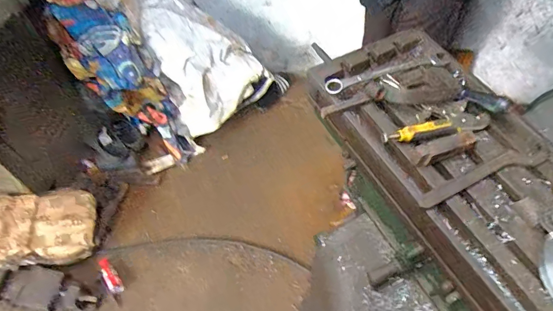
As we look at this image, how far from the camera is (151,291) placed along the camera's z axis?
144.9cm

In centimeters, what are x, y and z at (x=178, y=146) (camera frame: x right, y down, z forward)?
(-44.7, -3.8, 168.7)

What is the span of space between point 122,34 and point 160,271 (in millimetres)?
907

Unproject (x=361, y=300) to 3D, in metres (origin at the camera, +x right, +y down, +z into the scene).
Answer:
(0.146, 0.251, 0.642)

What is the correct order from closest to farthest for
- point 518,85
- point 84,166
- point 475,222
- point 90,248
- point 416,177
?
point 475,222 → point 416,177 → point 90,248 → point 84,166 → point 518,85

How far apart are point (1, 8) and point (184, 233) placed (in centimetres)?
97.2

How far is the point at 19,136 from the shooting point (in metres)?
1.458

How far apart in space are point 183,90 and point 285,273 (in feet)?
2.729

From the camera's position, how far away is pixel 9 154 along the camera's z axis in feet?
4.581

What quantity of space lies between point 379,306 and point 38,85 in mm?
1439

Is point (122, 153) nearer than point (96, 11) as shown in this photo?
No

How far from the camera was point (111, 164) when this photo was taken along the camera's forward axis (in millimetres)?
1632

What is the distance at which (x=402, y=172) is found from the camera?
2.057ft

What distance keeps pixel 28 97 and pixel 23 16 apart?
0.403m

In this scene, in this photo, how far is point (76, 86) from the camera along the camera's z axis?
1.486 m

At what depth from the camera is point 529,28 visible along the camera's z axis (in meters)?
1.600

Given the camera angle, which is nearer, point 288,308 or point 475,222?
point 475,222

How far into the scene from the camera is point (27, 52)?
126.8 cm

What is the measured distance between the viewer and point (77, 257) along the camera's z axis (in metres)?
1.356

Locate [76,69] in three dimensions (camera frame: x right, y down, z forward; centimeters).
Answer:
(-78.6, -33.8, 145.9)

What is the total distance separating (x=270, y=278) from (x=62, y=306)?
77.6 cm

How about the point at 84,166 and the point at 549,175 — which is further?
the point at 84,166

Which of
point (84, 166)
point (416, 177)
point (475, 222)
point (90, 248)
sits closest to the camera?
point (475, 222)
